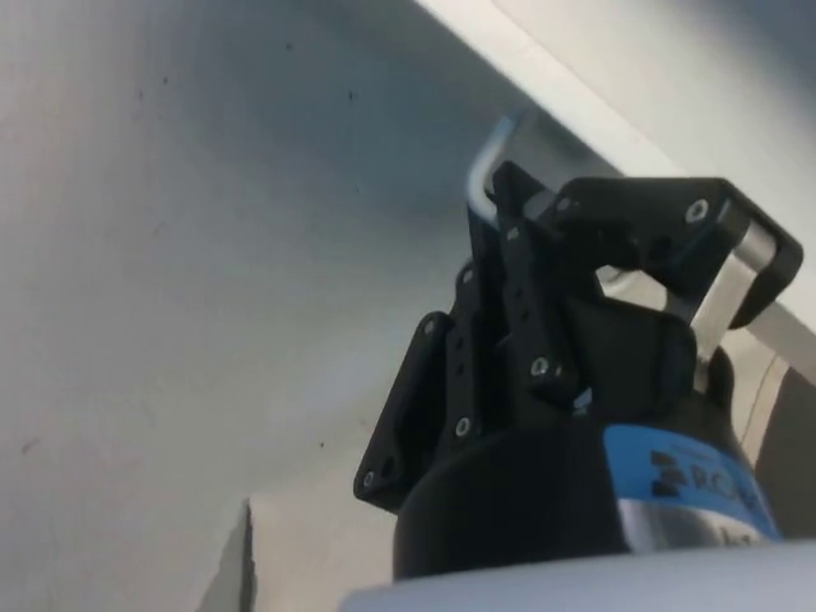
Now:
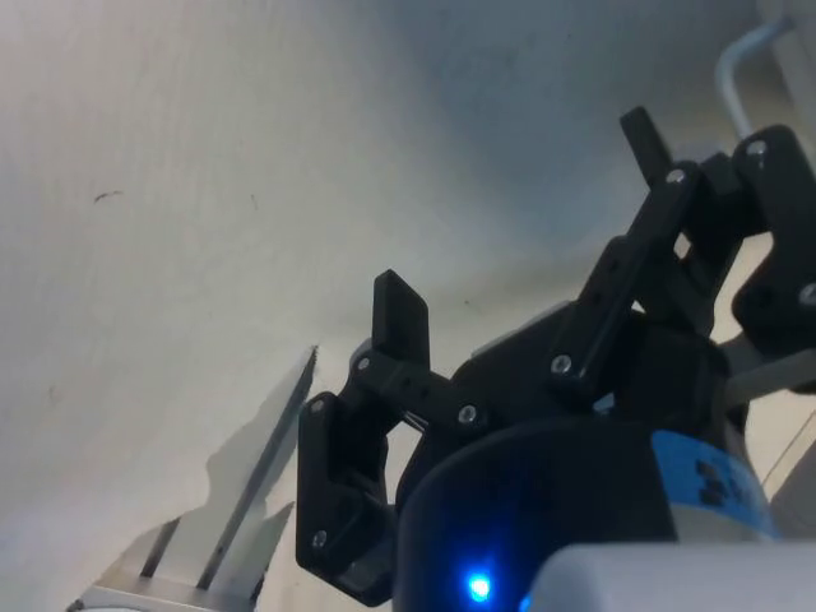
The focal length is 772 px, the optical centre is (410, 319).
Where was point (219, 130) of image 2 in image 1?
[95, 368]
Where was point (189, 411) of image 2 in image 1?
[163, 584]
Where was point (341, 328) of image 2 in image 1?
[261, 480]
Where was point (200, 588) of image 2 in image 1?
out of view
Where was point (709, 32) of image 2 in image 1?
[483, 133]
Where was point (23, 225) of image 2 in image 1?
out of view
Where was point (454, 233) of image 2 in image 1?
[326, 374]
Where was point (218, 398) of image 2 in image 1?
[183, 567]
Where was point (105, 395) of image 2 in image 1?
[92, 592]
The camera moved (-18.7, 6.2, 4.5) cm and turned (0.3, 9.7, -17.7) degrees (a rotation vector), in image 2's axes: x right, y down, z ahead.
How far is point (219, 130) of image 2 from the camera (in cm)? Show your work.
Same point in image 1: (95, 368)
Lens distortion: small
With the camera's turn undone = (95, 368) rotated by (-0.3, -9.7, 17.7) degrees = (-69, 248)
Disparity in x = -69 - 219 = -288 px
Pixels from centre = -69 - 410 = -479 px
Depth = (focal length × move right - pixels from centre × move ahead) / disparity = (772 × (-18.7) - (-479) × 4.5) / (-288) = (-14436.4 - (-2155.5)) / (-288) = -12280.9 / (-288) = 42.6 cm
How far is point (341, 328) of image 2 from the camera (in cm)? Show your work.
Same point in image 1: (261, 480)
Lens distortion: small
With the camera's turn undone = (261, 480) rotated by (-0.3, -9.7, 17.7) degrees = (75, 416)
Disparity in x = 75 - 341 = -266 px
Pixels from centre = 75 - 410 = -335 px
Depth = (focal length × move right - pixels from centre × move ahead) / disparity = (772 × (-18.7) - (-335) × 4.5) / (-266) = (-14436.4 - (-1507.5)) / (-266) = -12928.9 / (-266) = 48.6 cm
